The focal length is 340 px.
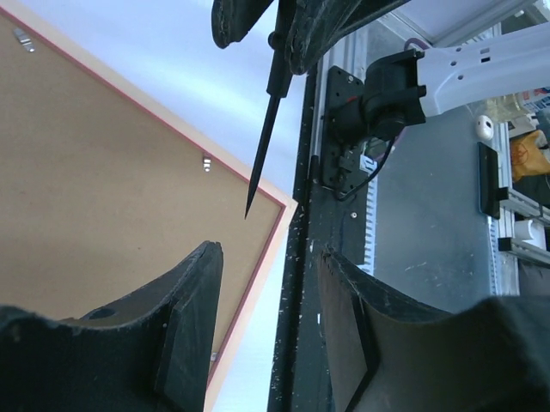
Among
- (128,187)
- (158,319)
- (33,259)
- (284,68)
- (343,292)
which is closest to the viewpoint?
(158,319)

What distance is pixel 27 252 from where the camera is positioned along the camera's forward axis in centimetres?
27.9

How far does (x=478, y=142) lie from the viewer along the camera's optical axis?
2.451 ft

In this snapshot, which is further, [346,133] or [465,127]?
[465,127]

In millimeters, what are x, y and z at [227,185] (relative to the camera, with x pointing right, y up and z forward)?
(-56, 26, 392)

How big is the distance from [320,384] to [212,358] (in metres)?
0.159

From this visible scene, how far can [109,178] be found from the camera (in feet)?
1.064

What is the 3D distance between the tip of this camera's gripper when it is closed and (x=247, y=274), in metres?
0.247

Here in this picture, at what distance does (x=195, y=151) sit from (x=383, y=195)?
31.8 centimetres

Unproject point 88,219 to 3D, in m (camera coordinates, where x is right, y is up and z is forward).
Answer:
(-0.172, -0.011, 0.308)

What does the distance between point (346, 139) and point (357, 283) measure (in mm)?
412

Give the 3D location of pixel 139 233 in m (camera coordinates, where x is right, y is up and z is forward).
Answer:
(-0.134, -0.025, 0.331)

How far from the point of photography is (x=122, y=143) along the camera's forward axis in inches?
13.25

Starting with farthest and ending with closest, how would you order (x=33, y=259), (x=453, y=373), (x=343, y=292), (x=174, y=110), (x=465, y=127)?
(x=465, y=127) → (x=174, y=110) → (x=33, y=259) → (x=343, y=292) → (x=453, y=373)

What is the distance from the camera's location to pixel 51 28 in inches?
12.61

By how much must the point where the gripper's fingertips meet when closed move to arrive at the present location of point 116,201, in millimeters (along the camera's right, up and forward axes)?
(-150, 25, 175)

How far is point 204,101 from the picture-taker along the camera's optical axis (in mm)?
401

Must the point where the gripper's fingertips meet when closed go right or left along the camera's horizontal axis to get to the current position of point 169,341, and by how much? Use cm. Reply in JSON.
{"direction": "left", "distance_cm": 2.0}

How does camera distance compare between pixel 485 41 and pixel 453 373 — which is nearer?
pixel 453 373

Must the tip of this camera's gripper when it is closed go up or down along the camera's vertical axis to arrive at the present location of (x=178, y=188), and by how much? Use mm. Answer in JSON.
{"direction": "up", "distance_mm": 39}

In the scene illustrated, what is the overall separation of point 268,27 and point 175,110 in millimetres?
203

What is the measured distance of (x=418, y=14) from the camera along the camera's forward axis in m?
0.658

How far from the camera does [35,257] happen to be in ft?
0.924

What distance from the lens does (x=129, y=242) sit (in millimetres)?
324

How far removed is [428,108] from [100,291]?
393 millimetres

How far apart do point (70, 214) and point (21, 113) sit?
0.318ft

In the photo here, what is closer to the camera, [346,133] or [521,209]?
[346,133]
